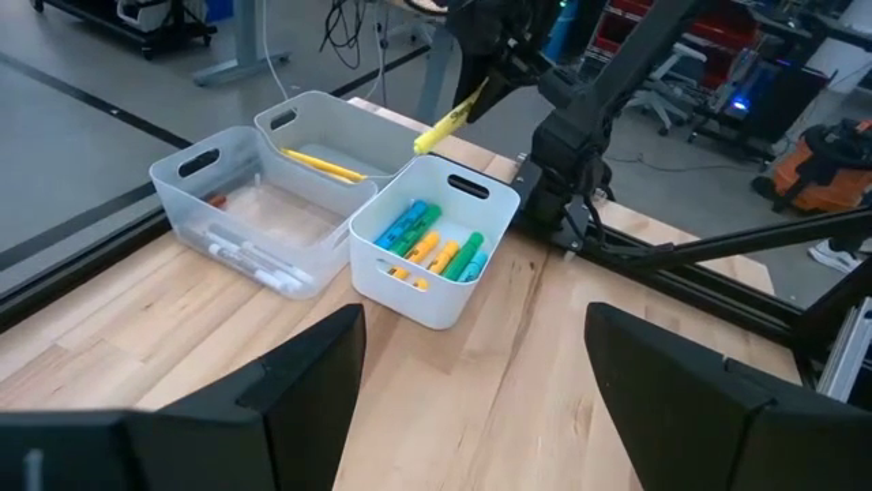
Q: How far away from the viewer does the green highlighter located at (465,257) sit, in centimeters?
A: 52 centimetres
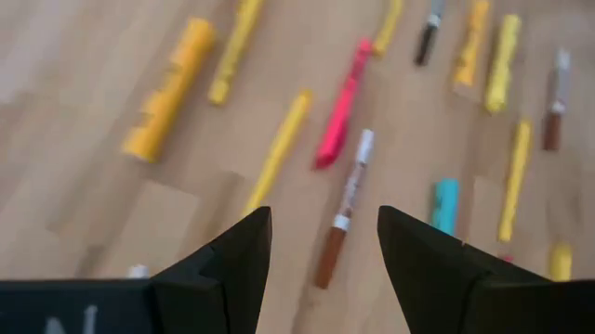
Q: How far away from the viewer does the thin yellow marker located at (523,130) sit, in centimeters?
A: 31 centimetres
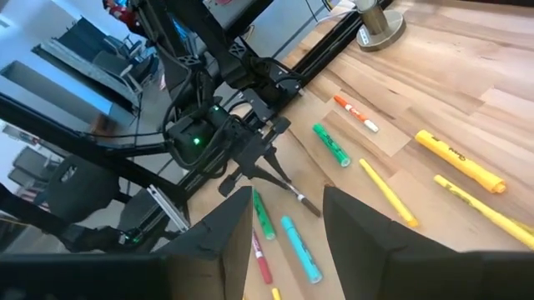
Q: How far away from the viewer does the yellow marker located at (490,182) sit, in centimeters?
A: 30 centimetres
